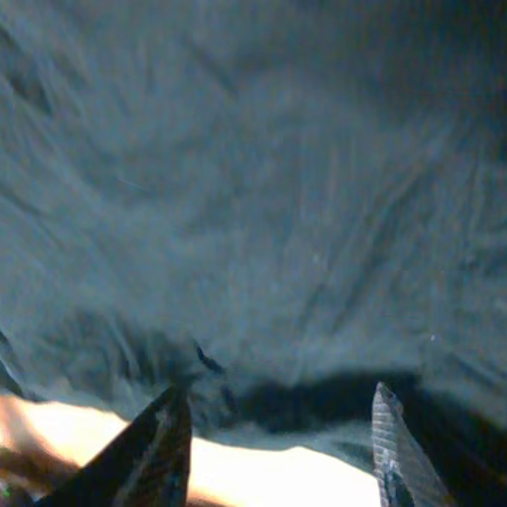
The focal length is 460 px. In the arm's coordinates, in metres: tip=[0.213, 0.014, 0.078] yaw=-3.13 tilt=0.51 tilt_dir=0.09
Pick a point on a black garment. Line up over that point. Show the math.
Black garment: pixel (228, 189)
Where the gripper would land: (401, 250)
Error right in the image ≈ -0.075 m
Error up in the image ≈ 0.010 m
Image right, in the arm's axes = (cos(yaw), sin(yaw)) = (cos(-3.13), sin(-3.13)) = (-1.000, -0.012)
Image up, in the arm's axes = (-sin(yaw), cos(yaw)) = (0.012, -1.000)
Move = error right × image right + error up × image up = -0.075 × (-1.000, -0.012) + 0.010 × (0.012, -1.000) = (0.075, -0.009) m
New position = tip + move = (0.213, 0.014) + (0.075, -0.009) = (0.288, 0.005) m
Distance to move = √(0.075² + (-0.009)²) = 0.076 m
Already lined up (within 0.02 m)? 0.076 ≥ 0.02, so no
